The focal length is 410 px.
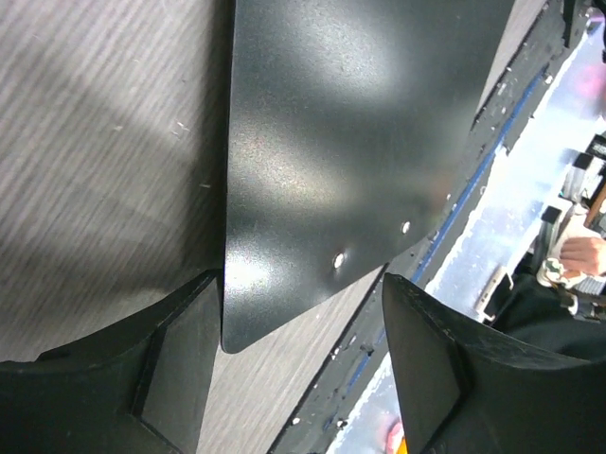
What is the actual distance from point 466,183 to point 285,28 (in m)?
0.26

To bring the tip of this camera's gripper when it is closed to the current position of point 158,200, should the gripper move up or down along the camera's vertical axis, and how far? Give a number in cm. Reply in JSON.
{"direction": "up", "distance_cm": 2.7}

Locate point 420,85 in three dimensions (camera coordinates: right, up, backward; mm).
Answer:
(59, 71, -203)

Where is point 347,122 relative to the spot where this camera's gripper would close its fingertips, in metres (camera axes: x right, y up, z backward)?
(0.020, 0.062, -0.020)

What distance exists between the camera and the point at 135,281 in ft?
0.43

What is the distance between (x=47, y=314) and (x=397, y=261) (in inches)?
9.09

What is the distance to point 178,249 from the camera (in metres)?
0.14

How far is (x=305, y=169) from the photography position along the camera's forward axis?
0.16 metres

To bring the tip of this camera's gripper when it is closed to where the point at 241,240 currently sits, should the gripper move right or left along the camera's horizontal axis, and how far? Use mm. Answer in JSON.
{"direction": "left", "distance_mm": 21}

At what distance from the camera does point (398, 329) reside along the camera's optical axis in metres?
0.13

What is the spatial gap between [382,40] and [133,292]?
133 mm

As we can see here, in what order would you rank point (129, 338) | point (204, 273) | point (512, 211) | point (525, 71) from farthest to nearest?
point (512, 211)
point (525, 71)
point (204, 273)
point (129, 338)

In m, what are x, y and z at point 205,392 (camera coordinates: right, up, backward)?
(-0.030, -0.052, -0.127)

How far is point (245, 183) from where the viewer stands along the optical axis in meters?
0.14

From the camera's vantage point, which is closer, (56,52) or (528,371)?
(528,371)

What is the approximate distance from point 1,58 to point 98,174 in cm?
3.3

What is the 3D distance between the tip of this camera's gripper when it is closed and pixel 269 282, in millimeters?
30

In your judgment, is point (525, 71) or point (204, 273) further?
point (525, 71)

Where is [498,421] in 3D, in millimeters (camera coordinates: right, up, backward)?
(29, -29, -61)

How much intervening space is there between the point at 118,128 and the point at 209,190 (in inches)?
1.50

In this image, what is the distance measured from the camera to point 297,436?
0.997 feet

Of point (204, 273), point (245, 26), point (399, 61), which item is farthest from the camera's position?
point (399, 61)

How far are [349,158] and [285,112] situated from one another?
0.168 ft

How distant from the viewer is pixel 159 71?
0.352 feet

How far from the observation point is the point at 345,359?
0.31m

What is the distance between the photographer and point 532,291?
1045 mm
